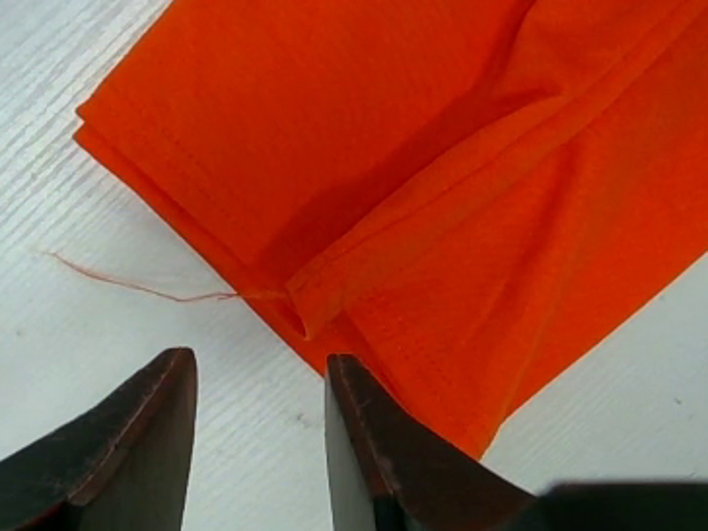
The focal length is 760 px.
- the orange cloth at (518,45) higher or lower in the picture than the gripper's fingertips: higher
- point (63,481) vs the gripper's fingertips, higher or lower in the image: lower
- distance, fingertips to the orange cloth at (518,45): 17 centimetres
